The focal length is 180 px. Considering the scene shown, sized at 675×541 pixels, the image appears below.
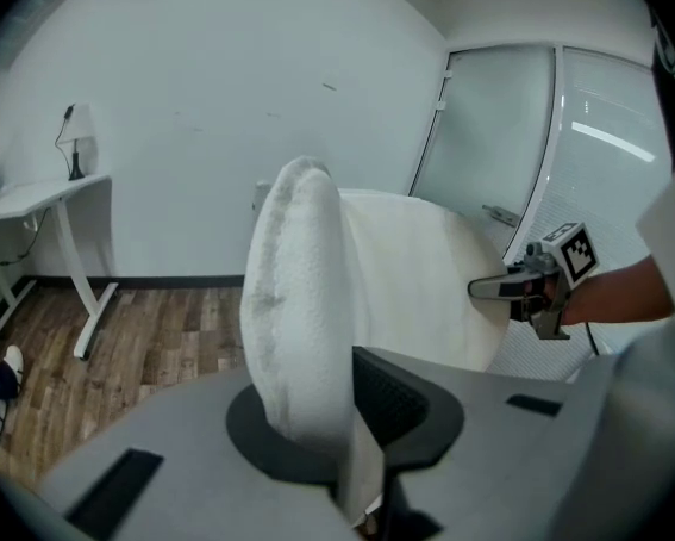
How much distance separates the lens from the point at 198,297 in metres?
1.065

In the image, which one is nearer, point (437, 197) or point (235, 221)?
point (235, 221)

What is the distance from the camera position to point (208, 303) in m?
1.058

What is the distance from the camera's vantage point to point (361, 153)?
3.674 ft

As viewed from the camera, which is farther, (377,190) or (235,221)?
(377,190)

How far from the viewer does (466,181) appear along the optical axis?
3.457 feet

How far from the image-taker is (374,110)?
96.7 centimetres

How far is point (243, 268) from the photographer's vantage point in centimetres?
123.7

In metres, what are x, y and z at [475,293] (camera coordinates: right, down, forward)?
(0.188, 0.034, 0.210)

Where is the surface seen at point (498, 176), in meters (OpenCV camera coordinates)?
(1.071, -0.608, 0.860)

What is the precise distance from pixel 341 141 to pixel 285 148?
14.75 inches

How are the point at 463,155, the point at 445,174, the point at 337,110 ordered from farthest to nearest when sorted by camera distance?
the point at 445,174 → the point at 463,155 → the point at 337,110

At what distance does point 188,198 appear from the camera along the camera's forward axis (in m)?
0.817

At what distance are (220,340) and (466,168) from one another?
1965mm

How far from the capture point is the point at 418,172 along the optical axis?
1375 mm

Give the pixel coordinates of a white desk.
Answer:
[30,198]

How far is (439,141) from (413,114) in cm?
30.4

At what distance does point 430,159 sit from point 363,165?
2.036 ft
